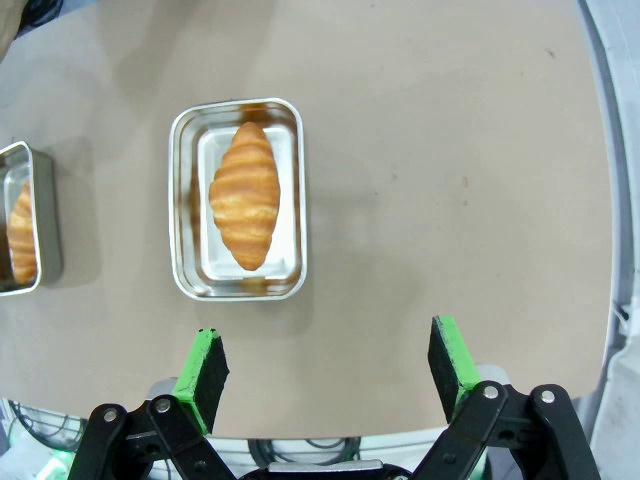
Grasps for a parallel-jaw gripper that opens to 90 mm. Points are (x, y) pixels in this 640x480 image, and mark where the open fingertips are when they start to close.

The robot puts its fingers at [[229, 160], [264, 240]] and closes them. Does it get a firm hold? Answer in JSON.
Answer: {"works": false, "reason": "slips"}

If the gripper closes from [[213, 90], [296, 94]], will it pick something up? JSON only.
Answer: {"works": false, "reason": "slips"}

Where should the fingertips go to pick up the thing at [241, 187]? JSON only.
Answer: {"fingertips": [[204, 202], [291, 197]]}

